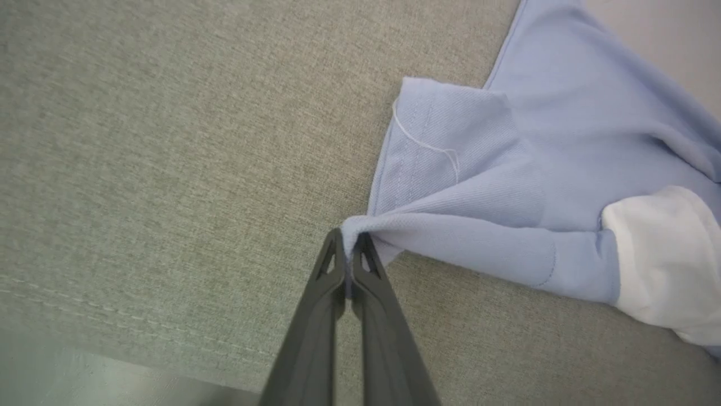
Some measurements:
(1) Does the garment at column 563, row 141 appear closer to the camera than the spot at pixel column 241, row 53 in this picture?
[1] Yes [2] No
Solution: [2] No
(2) Does the spot at pixel column 181, row 89 appear closer to the camera than the spot at pixel column 471, row 54 in this picture?
[1] Yes [2] No
Solution: [1] Yes
(3) Does the spot at pixel column 587, row 333 appear closer to the camera than the spot at pixel column 111, row 78 in this picture?
[1] Yes [2] No
Solution: [2] No
(4) The spot at pixel column 329, row 148 is how far from the camera?
[1] 20 centimetres [2] 14 centimetres
Solution: [2] 14 centimetres
